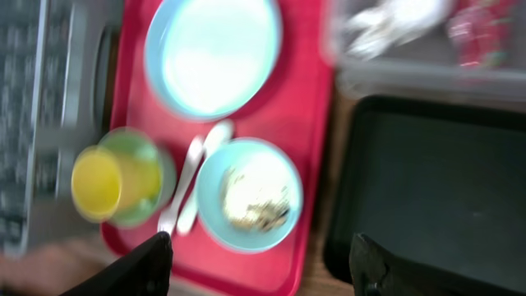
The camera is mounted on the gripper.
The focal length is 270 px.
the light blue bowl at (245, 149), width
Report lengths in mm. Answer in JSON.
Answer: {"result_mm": 120}
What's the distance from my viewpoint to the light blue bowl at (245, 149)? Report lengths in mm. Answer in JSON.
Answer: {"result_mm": 290}
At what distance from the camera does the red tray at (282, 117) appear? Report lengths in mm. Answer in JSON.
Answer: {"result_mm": 318}
